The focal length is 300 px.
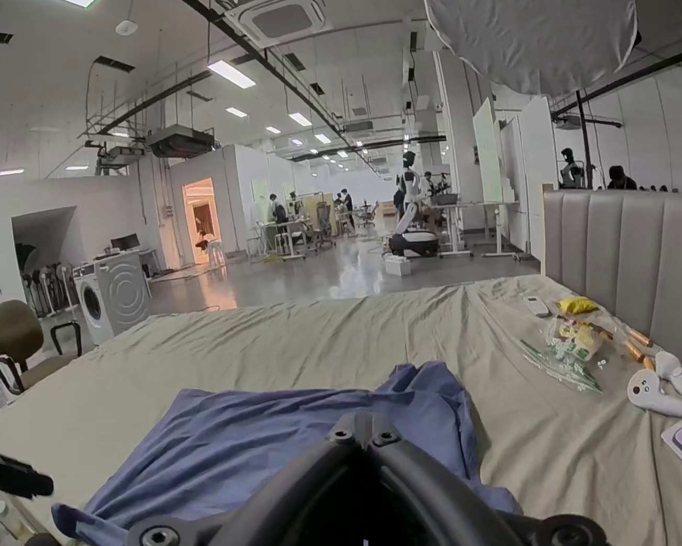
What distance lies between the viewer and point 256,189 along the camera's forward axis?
758.7 cm

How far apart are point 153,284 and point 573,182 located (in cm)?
844.5

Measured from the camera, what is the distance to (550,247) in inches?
37.78

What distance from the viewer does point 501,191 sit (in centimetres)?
331.3

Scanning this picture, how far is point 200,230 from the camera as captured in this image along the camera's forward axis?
24.905ft

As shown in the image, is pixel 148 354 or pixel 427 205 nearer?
pixel 148 354

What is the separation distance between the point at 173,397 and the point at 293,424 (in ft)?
1.133

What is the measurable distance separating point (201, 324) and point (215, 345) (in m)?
0.298

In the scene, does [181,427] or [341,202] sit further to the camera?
[341,202]

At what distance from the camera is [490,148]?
3.526 metres

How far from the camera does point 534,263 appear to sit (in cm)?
296.7

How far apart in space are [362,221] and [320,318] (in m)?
6.405

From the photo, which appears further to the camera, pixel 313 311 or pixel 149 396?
pixel 313 311

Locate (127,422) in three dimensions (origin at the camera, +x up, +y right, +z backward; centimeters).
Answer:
(-32.9, -49.8, -51.4)

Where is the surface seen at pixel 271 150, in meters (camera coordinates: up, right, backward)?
(3.377, -1.948, -7.691)

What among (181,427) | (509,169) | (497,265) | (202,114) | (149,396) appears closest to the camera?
(181,427)

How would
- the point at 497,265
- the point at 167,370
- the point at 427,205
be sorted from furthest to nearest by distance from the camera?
the point at 427,205 → the point at 497,265 → the point at 167,370

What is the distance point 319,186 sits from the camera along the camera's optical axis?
295.57 inches

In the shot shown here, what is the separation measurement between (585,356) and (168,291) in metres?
5.929

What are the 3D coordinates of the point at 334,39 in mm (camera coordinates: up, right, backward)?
(5547, -270, -5711)

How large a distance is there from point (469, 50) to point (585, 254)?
3.110 ft

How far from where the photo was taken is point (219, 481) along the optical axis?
36.3cm

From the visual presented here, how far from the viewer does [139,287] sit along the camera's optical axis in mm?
2576
